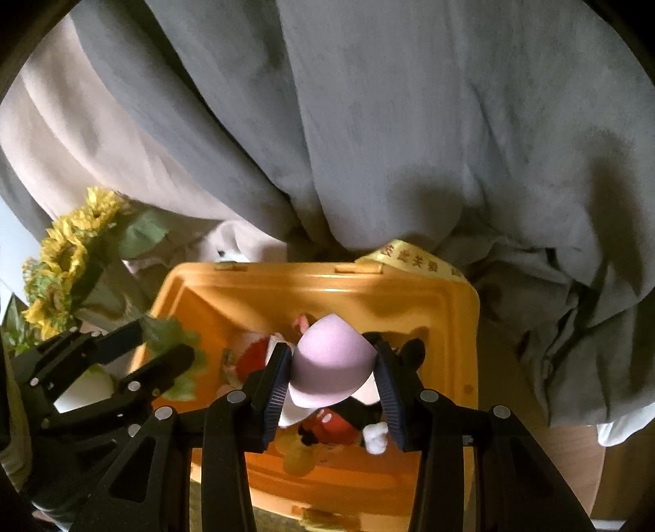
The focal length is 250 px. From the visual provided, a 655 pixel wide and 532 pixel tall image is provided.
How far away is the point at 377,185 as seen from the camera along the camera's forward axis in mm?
179

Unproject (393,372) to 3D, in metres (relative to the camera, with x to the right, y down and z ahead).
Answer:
(0.023, 0.035, 0.089)

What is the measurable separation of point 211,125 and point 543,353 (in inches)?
17.14

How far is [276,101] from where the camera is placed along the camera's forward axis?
155 mm

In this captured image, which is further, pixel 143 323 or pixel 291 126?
pixel 291 126

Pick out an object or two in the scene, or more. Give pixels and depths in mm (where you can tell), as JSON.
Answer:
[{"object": "yellow ribbon", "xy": [414, 259], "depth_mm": 170}, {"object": "mouse plush", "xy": [328, 425], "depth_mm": 181}, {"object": "pink egg-shaped soft toy", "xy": [328, 359], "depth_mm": 99}, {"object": "green frog toy", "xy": [185, 382]}, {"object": "orange plastic bin", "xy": [328, 282], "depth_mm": 203}]

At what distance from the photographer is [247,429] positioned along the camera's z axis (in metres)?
0.065

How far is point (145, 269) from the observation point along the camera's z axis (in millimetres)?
451

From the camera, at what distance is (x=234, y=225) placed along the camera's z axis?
0.386m

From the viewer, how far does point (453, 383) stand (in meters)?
0.141

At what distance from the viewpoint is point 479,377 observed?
253mm

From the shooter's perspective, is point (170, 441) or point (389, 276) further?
point (389, 276)

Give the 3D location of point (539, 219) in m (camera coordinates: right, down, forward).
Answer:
(0.188, -0.056, 0.168)

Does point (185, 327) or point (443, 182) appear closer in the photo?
point (443, 182)

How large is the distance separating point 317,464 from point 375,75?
26.8 cm

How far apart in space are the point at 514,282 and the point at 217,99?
340mm

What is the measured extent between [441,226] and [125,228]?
41.3 centimetres

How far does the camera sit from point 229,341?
31.9 centimetres
